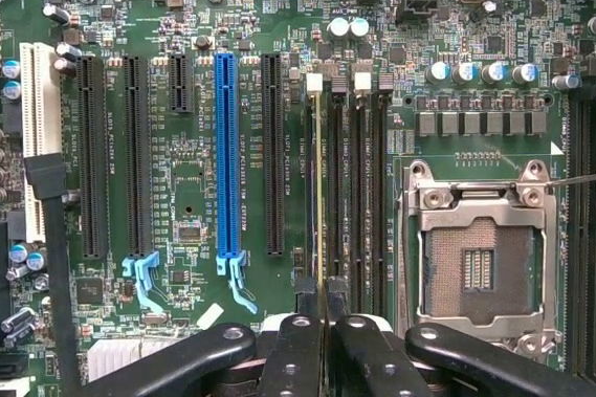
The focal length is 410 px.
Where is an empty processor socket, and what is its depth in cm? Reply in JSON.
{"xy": [478, 261], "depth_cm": 19.2}
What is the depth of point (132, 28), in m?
0.187
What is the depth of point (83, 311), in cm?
19.1
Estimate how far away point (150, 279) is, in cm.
19.1
